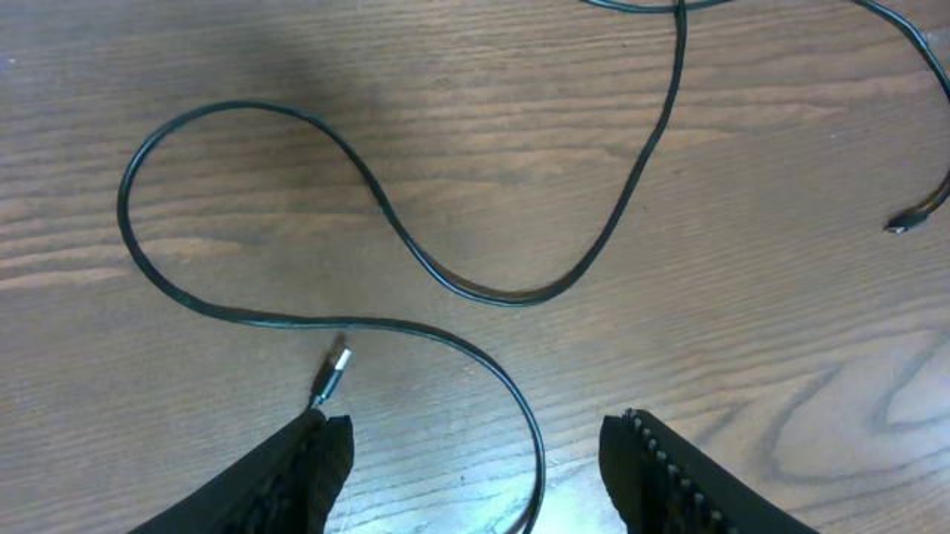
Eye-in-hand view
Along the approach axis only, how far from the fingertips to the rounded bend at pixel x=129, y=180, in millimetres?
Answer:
It's 196 mm.
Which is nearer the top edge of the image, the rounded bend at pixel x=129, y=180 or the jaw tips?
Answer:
The rounded bend at pixel x=129, y=180 is nearer the top of the image than the jaw tips.
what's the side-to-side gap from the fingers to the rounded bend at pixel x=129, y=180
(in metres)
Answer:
From here, 0.199 m to the left.
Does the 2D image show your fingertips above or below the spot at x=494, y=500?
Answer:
In the 2D image, the fingertips are above the spot at x=494, y=500.
